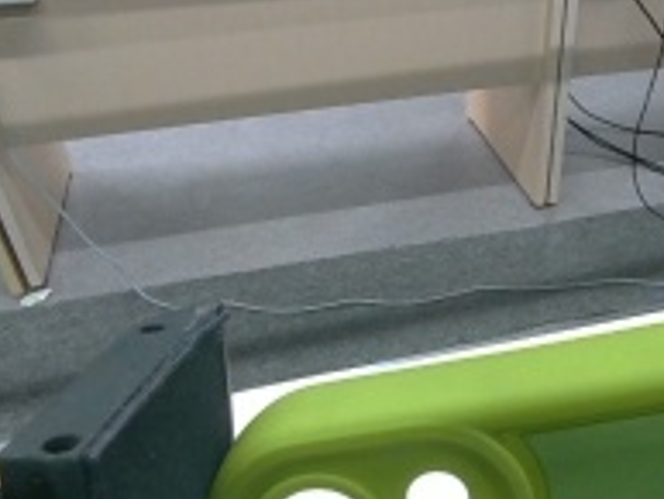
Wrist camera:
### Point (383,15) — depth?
About 1573 mm

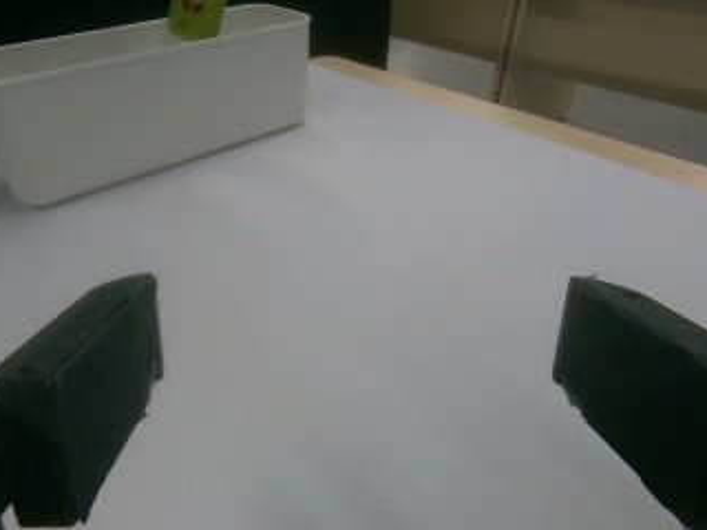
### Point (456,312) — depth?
About 268 mm

